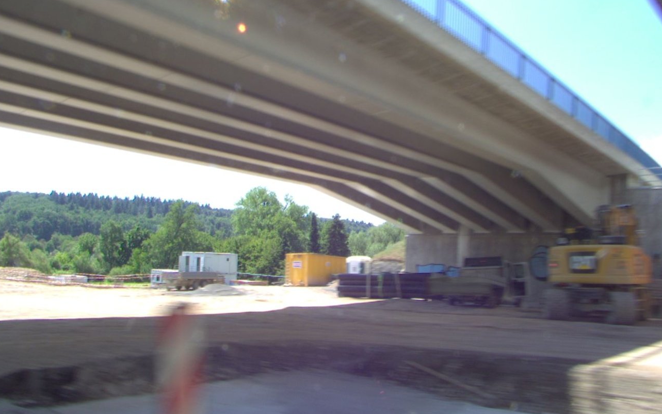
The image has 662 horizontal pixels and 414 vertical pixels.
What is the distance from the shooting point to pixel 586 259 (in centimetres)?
1649

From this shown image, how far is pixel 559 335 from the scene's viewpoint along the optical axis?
45.8 feet

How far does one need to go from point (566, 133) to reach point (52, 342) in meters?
17.9

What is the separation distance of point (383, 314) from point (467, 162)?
707 centimetres

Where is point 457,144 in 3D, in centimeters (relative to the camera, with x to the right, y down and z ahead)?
(400, -189, 1633)

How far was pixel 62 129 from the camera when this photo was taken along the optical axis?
16882mm

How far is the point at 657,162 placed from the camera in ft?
96.9

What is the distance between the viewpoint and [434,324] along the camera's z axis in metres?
16.0

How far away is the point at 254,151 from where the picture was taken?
19935mm

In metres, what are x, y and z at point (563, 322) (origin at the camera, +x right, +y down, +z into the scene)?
(7.59, 3.63, 16.39)

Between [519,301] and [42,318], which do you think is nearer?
[42,318]

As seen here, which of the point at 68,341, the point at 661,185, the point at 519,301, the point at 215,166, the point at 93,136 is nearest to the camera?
the point at 68,341

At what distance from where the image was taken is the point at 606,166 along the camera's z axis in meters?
24.4

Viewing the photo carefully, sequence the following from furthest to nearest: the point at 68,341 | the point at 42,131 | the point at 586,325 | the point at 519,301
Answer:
the point at 519,301
the point at 42,131
the point at 586,325
the point at 68,341

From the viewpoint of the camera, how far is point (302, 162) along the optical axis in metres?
21.6

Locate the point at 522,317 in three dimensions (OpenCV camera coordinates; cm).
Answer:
(714, 397, 1871)

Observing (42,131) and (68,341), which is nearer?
(68,341)

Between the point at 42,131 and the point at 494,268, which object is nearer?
the point at 42,131

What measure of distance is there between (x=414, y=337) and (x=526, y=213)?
14799mm

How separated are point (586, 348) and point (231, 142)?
11.9 meters

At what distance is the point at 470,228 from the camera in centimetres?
2900

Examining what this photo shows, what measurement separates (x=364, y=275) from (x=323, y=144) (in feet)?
37.2

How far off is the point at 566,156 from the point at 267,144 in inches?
521
